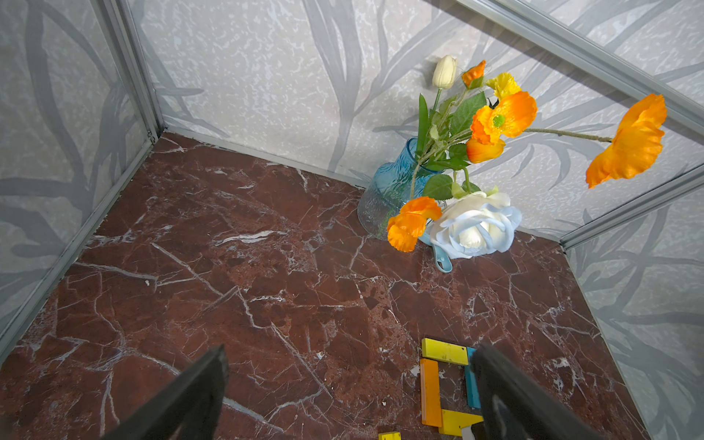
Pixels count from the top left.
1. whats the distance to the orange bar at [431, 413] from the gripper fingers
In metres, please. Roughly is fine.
Roughly 0.40 metres
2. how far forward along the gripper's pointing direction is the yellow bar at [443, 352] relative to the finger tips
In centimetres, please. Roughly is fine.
Roughly 24 centimetres
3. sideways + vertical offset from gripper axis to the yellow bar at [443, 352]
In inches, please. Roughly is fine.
7 inches to the right, 13 inches down
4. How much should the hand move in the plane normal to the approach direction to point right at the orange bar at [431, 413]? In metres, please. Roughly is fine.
0.13 metres to the right, 0.35 metres down
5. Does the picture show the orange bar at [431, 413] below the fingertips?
Yes
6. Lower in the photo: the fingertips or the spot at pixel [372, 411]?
The spot at pixel [372, 411]
